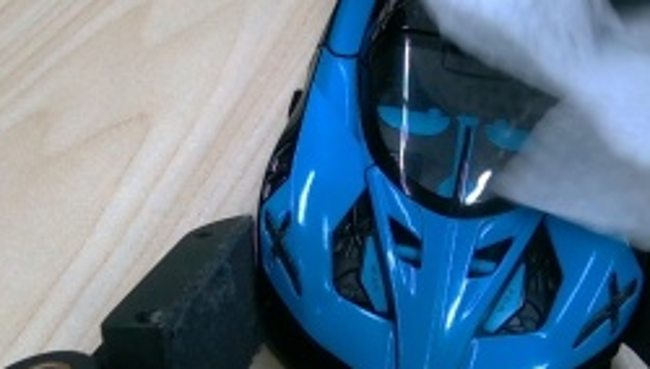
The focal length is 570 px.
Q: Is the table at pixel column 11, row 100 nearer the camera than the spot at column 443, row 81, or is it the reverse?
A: spot at column 443, row 81
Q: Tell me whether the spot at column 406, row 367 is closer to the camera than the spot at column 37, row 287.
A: yes
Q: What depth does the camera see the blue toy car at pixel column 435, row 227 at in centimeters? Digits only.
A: 8.2
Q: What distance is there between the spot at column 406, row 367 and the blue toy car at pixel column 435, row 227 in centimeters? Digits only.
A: 2.1
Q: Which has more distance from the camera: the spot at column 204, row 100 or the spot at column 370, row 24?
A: spot at column 204, row 100
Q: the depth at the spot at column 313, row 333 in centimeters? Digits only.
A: 8.2
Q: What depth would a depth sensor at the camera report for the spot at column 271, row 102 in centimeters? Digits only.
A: 13.9
